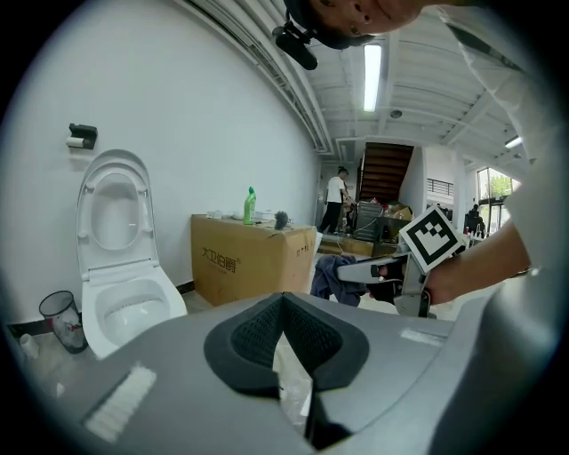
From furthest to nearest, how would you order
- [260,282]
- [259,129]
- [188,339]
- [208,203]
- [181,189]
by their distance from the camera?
[259,129] → [208,203] → [181,189] → [260,282] → [188,339]

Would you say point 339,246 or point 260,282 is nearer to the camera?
point 260,282

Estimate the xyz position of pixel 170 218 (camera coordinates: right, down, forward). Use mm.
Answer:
(-801, -64, 781)

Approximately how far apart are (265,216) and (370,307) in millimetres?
1348

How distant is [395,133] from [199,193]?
3.686 metres

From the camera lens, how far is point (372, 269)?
0.179 meters

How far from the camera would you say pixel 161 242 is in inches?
28.76

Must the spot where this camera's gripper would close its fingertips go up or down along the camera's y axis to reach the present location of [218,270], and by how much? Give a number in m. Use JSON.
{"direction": "down", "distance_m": 0.208}

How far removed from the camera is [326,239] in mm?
2898

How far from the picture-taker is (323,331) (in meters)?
0.062

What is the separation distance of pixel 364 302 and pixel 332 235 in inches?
84.82

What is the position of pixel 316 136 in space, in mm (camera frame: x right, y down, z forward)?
(694, -1987, 2572)

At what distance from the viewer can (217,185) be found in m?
1.107

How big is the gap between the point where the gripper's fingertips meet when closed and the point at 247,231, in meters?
0.542

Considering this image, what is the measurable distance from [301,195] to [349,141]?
71.13 inches

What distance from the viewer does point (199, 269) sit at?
851mm

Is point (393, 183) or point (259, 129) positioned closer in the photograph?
point (259, 129)

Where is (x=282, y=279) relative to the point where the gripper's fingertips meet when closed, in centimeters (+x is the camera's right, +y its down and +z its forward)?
(-1.7, 18.8, 48.7)

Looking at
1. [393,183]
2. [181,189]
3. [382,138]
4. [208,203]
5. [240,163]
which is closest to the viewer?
[181,189]

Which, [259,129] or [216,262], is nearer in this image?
[216,262]

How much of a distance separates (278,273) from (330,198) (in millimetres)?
2904

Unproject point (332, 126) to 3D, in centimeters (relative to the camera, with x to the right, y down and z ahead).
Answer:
(107.0, -225.8, 250.9)

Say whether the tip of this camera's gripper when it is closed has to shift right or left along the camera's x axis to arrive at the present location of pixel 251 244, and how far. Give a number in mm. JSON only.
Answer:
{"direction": "left", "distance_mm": 162}

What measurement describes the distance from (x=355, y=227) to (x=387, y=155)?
83.25 inches

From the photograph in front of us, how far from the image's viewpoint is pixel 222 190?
1.167 meters

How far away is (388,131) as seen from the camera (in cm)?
210.6

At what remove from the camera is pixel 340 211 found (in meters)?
3.087
